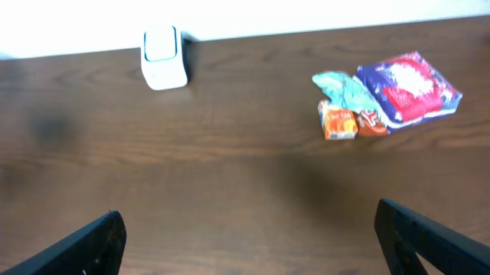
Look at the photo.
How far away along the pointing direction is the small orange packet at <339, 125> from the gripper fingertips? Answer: 32.6cm
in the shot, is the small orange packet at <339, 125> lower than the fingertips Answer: no
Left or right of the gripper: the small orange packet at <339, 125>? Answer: right
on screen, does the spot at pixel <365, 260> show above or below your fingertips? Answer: below
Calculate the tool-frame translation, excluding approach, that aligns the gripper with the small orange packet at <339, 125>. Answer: 16.4cm right, 8.9cm down
